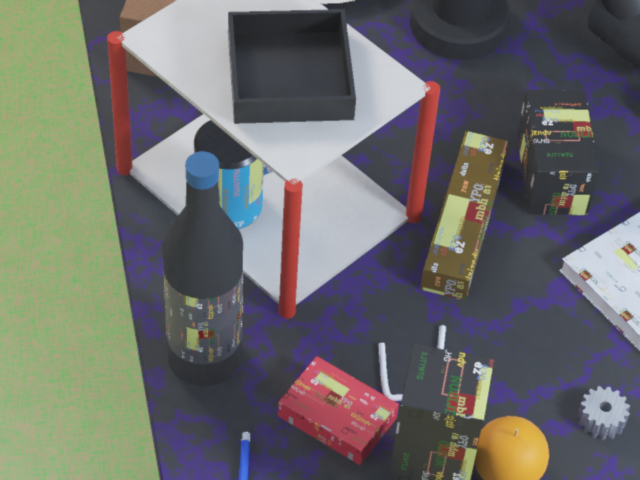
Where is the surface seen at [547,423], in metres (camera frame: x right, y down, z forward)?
(0.229, 0.185, 1.735)

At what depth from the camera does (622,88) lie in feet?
6.654

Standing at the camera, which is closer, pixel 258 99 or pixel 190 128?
pixel 258 99

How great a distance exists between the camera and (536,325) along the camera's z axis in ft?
5.937

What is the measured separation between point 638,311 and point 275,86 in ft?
1.472

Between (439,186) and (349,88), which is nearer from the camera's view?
(349,88)

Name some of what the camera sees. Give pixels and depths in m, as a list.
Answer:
- gear [603,413]: 1.717 m

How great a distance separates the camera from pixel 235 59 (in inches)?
66.92

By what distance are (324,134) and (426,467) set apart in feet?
1.122

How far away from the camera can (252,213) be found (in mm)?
1852

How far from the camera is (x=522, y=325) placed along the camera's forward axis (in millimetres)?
1809

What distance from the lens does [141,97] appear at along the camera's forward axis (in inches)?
78.12

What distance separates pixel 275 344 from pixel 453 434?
1.003 feet

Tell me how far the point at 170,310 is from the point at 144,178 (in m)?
0.276

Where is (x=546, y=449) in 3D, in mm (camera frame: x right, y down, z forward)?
(218, 202, 1657)

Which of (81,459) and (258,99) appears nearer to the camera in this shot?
(258,99)

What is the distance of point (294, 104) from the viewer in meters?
1.673

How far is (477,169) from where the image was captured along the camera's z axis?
1891mm
